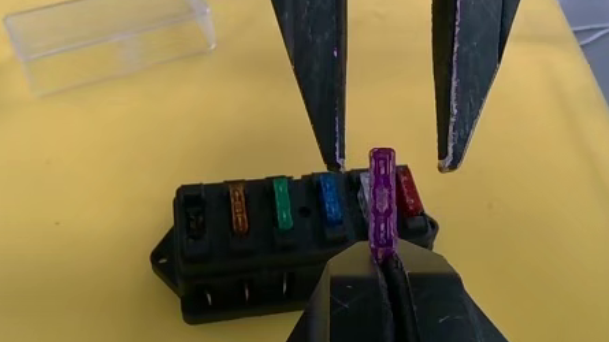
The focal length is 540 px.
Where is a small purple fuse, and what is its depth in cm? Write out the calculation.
Position in the image: (383, 196)
Endpoints: (383, 148), (383, 260)
Size in pixels = 260 - 148 = 112 px
Physical size ~ 1.8 cm
Distance = focal length * physical size / size in pixels = 540 * 1.8 / 112 = 8.7 cm
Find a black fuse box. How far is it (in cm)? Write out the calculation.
Position in the image: (247, 251)
Endpoints: (256, 181), (268, 313)
Size in pixels = sqrt((268 - 256)**2 + (313 - 181)**2) = 133 px
Physical size ~ 4.7 cm
Distance = focal length * physical size / size in pixels = 540 * 4.7 / 133 = 19.1 cm
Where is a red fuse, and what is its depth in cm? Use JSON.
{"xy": [411, 204], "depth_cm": 19.2}
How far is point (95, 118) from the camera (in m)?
0.244
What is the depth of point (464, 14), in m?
0.088
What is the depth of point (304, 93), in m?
0.097
